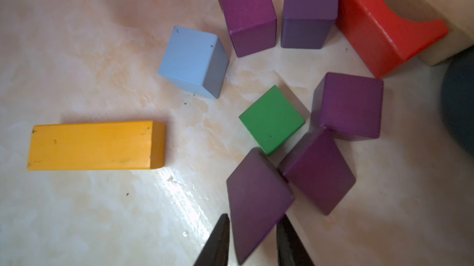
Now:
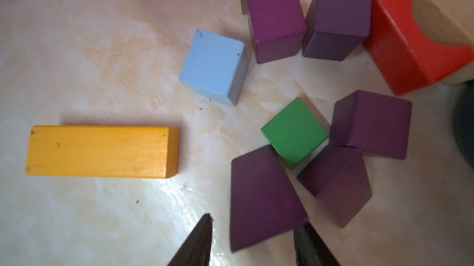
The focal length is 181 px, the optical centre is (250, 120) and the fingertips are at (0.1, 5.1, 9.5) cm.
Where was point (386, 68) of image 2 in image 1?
[364, 52]
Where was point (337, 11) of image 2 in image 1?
out of view
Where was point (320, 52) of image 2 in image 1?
[296, 41]
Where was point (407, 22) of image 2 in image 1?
[375, 2]
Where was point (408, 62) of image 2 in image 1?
[382, 42]
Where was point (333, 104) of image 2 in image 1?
[313, 91]
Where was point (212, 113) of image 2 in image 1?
[196, 107]
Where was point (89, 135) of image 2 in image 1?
[82, 131]
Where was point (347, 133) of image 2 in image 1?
[320, 115]
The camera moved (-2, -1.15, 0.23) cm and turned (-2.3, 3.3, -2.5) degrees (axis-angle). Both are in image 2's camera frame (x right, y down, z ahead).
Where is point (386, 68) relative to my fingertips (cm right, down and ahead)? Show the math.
Same point in image 1: (364, 52)
Lens distortion: small
Corrected for the turn = (364, 52) rotated by (2.3, -3.3, 2.5) degrees = (354, 51)
Disparity in x = 354 - 386 = -32 px
Pixels from centre = 354 - 250 = 104 px
Depth = (focal length * move right - pixels from centre * move ahead) / disparity = (181 * (-2) - 104 * 0.23) / (-32) = (-362 - 23.92) / (-32) = -385.92 / (-32) = 12.1 cm
Right of the camera: about 9.1 cm
Down from the camera: about -3.2 cm
From the fingertips = (right, down, depth) - fingertips = (9.1, -3.2, 12.1) - (0.1, 5.1, 9.5) = (9.0, -8.3, 2.6) cm
Between the fingers? no
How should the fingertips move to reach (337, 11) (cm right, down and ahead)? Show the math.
Same point in image 1: out of view, so can't triangulate
Estimated depth: about 10.0 cm
Right of the camera: about 4.8 cm
Down from the camera: about -5.6 cm
From the fingertips = (right, down, depth) - fingertips = (4.8, -5.6, 10.0) - (0.1, 5.1, 9.5) = (4.7, -10.7, 0.5) cm
Between the fingers? no
